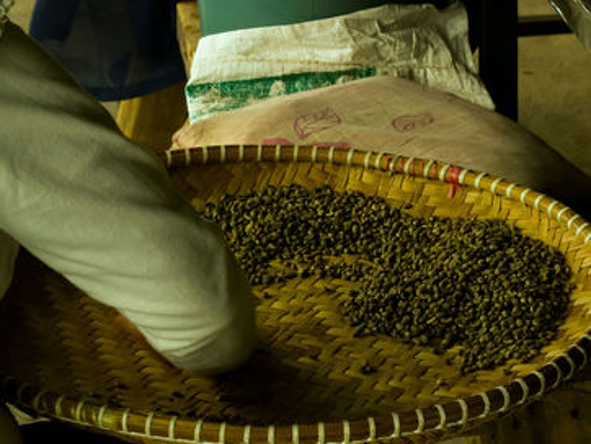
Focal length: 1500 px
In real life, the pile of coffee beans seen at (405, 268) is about 0.40 m long.
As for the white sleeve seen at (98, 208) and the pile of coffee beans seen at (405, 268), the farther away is the pile of coffee beans.
